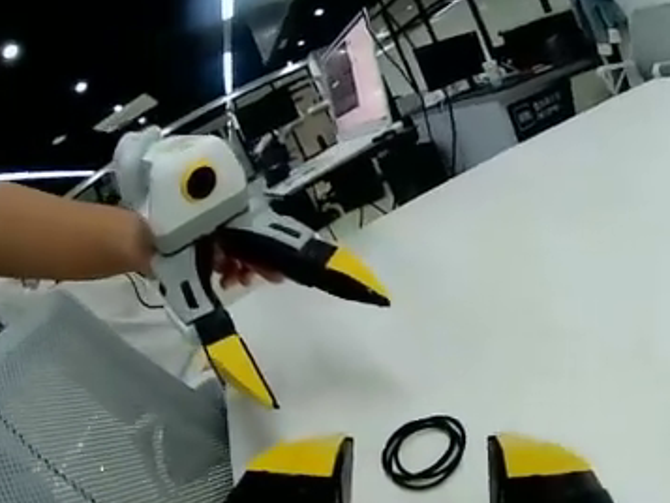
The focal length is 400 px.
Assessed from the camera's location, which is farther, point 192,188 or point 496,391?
point 192,188

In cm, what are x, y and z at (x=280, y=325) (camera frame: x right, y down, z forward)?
(-6.4, 8.4, 45.2)

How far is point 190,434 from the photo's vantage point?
0.941ft

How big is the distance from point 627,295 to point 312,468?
0.794 ft

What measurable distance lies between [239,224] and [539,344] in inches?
8.77

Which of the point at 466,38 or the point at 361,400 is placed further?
the point at 466,38

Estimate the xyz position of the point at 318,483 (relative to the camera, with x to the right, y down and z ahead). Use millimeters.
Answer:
(-6, 54, 82)

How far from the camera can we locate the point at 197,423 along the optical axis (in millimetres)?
310

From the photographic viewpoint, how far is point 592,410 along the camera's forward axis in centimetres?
16.2

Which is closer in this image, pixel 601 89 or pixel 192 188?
pixel 192 188

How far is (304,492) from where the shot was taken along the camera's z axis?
7.8 centimetres

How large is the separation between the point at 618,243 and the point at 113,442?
0.415 meters

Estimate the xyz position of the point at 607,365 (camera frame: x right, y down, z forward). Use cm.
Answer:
(15.1, 6.6, 18.1)

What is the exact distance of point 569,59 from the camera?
6.073 ft

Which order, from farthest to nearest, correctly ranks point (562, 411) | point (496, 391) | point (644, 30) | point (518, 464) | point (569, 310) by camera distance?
1. point (644, 30)
2. point (569, 310)
3. point (496, 391)
4. point (562, 411)
5. point (518, 464)

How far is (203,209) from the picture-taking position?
0.256 meters

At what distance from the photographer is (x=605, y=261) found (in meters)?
0.262

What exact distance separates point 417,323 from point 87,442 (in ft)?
0.889

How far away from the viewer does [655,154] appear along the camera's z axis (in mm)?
374

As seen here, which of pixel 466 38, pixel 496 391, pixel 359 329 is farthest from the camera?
pixel 466 38

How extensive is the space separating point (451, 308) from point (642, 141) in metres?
0.414

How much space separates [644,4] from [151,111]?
5.258m

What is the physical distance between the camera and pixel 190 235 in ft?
0.863
